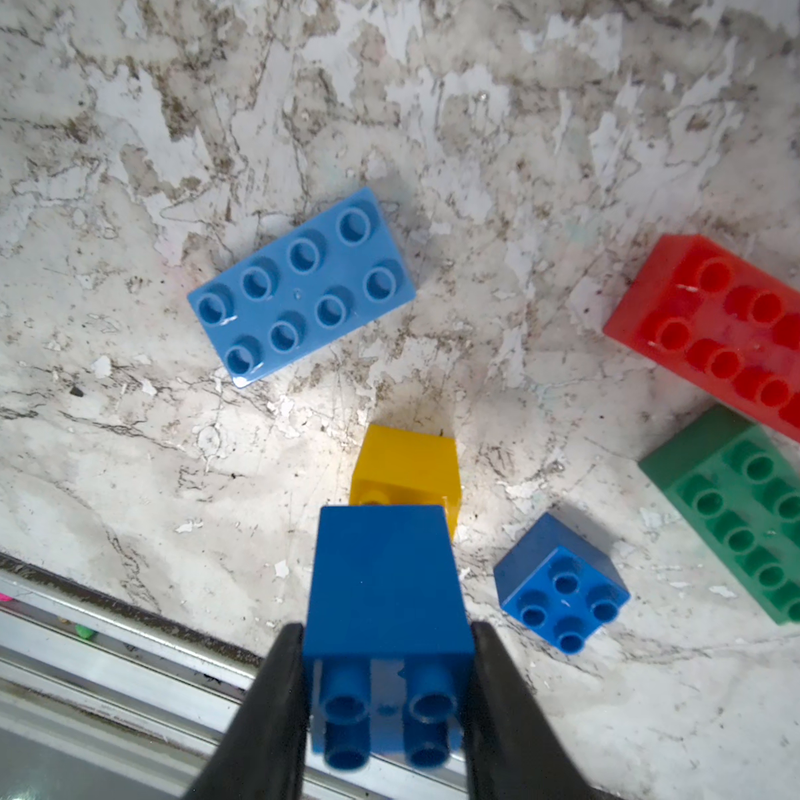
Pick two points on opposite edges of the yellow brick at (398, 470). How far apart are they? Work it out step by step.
True size ~ 3.3 cm
Endpoints: (358, 457), (461, 491)
Size in the image = sqrt((461 - 358)**2 + (491 - 457)**2) = 108 px
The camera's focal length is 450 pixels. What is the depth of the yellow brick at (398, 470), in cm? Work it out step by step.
Distance from the camera = focal length * true size / size in the image = 450 * 3.3 / 108 = 13.8 cm
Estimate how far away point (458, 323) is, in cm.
15.0
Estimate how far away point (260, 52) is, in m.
0.133
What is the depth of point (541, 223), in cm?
13.9
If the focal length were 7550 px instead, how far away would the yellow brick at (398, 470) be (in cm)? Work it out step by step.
Distance from the camera = focal length * true size / size in the image = 7550 * 3.3 / 108 = 230.7 cm
